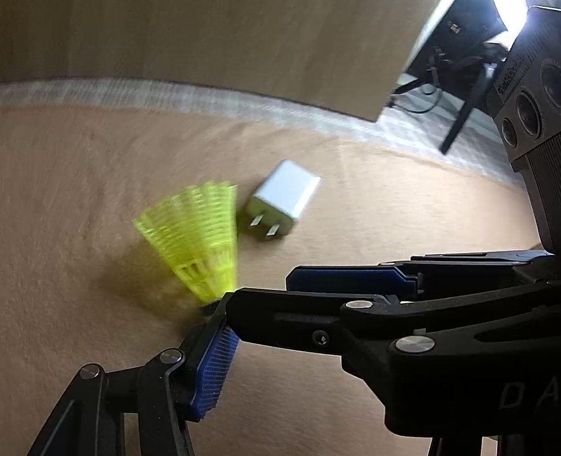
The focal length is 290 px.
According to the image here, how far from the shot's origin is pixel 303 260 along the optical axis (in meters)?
0.206

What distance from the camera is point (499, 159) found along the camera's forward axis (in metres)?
0.447

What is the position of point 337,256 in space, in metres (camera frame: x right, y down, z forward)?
(0.042, 0.022, 0.216)

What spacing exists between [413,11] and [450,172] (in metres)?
0.212

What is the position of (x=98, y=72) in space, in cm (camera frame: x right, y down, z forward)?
(-20.3, -16.5, 24.2)

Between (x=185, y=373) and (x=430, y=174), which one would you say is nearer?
(x=185, y=373)

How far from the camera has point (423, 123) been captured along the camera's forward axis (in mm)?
394

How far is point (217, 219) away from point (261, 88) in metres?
0.204

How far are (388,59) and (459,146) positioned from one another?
0.221 meters

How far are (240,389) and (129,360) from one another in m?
0.066

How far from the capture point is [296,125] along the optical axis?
0.950 ft

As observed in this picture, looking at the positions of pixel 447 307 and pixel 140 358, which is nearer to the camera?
pixel 447 307

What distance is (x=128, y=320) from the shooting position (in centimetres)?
15.0

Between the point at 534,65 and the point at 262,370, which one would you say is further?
the point at 262,370

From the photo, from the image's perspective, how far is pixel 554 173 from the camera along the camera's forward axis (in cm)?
6.8

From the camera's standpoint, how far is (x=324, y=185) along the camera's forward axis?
0.251 meters

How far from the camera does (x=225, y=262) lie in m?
0.156

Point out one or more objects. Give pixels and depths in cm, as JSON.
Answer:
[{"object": "shuttlecock", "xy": [196, 239], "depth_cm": 14.5}]
